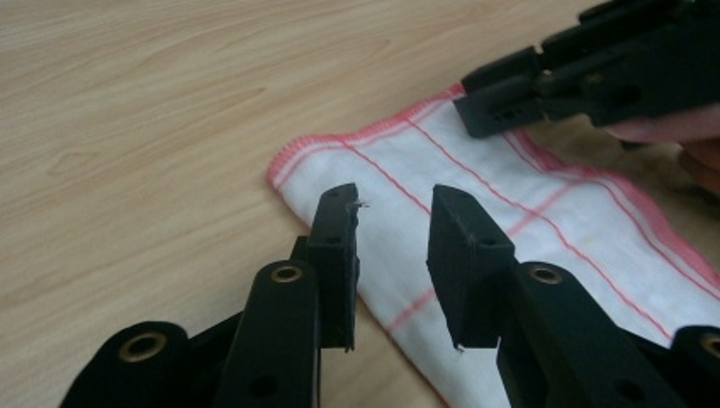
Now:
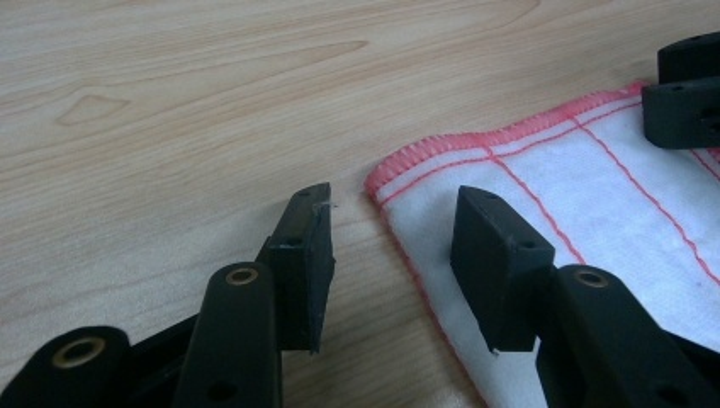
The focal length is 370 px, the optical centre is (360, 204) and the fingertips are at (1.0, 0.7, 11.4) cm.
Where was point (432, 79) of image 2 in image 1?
[313, 104]
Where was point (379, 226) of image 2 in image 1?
[279, 202]
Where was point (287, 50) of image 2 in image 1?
[208, 102]
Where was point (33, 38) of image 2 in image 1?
[22, 123]
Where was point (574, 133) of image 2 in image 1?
[407, 129]
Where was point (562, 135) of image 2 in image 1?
[399, 131]
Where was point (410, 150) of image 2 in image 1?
[285, 149]
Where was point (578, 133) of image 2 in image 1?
[410, 129]
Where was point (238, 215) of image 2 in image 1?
[185, 210]
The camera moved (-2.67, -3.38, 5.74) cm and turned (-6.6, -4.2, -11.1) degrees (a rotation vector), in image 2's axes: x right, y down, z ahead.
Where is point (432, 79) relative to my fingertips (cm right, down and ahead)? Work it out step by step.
Match in image 1: (313, 104)
Lens distortion: small
With the camera's turn undone = (313, 104) rotated by (6.6, 4.2, 11.1) degrees = (364, 53)
Disparity in x = 364 - 432 = -68 px
Pixels from centre = 364 - 360 = 4 px
Depth = (focal length * move right - pixels from centre * move ahead) / disparity = (370 * (-2.67) - 4 * 5.74) / (-68) = (-987.9 - 22.96) / (-68) = -1010.86 / (-68) = 14.9 cm
Right of the camera = (x - centre x) * depth / focal length = (432 - 360) * 14.9 / 370 = 2.9 cm
Down from the camera = (y - centre y) * depth / focal length = (79 - 204) * 14.9 / 370 = -5.0 cm
Offset = (right, down, depth) - fingertips = (2.9, -5.0, 14.9) - (1.0, 0.7, 11.4) = (1.9, -5.7, 3.5) cm
Is that point where the fingertips would close? no
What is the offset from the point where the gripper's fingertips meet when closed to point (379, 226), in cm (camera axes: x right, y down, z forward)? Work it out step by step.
Match in image 1: (279, 202)
Lens distortion: small
With the camera's turn undone = (279, 202) rotated by (6.6, 4.2, 11.1) degrees = (312, 147)
Disparity in y = 147 - 226 = -79 px
Pixels from centre = 147 - 204 = -57 px
Depth = (focal length * move down - pixels from centre * move ahead) / disparity = (370 * (-3.38) - (-57) * 5.74) / (-79) = (-1250.6 - (-327.18)) / (-79) = -923.42 / (-79) = 11.7 cm
Right of the camera = (x - centre x) * depth / focal length = (379 - 360) * 11.7 / 370 = 0.6 cm
Down from the camera = (y - centre y) * depth / focal length = (226 - 204) * 11.7 / 370 = 0.7 cm
Offset = (right, down, depth) - fingertips = (0.6, 0.7, 11.7) - (1.0, 0.7, 11.4) = (-0.4, 0.0, 0.3) cm
Is that point where the fingertips would close? yes
